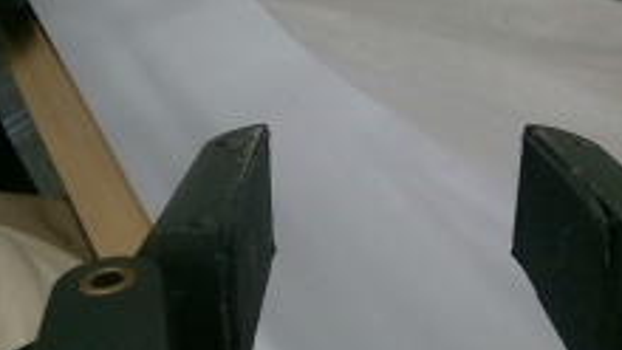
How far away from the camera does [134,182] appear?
373 millimetres

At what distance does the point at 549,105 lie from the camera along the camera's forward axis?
325mm

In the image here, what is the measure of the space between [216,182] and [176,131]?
12.28 inches

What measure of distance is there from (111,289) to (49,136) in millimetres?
382

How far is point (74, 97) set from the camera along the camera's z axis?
0.436m

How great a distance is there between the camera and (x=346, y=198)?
32.7cm

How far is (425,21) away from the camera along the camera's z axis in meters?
0.371

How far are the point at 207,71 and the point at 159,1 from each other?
0.099 m

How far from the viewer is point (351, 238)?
31.3 cm

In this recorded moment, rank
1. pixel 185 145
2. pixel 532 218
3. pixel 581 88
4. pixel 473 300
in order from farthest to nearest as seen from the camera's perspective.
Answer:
pixel 185 145, pixel 581 88, pixel 473 300, pixel 532 218

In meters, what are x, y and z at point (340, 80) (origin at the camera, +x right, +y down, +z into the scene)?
(0.019, -0.058, 0.377)

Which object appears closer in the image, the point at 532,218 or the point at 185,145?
the point at 532,218

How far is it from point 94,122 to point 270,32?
0.130 metres

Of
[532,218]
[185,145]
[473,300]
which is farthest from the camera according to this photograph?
[185,145]

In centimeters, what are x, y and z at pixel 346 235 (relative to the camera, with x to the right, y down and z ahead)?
(1.9, 3.1, 31.4)

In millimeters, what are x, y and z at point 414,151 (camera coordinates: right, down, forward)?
(57, -13, 332)

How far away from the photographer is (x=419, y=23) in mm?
373

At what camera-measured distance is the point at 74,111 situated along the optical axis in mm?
428

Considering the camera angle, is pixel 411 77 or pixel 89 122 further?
pixel 89 122

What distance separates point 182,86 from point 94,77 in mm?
71

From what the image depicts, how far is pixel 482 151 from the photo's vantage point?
0.320 m

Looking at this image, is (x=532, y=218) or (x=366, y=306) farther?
(x=366, y=306)

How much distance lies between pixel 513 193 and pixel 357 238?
81mm
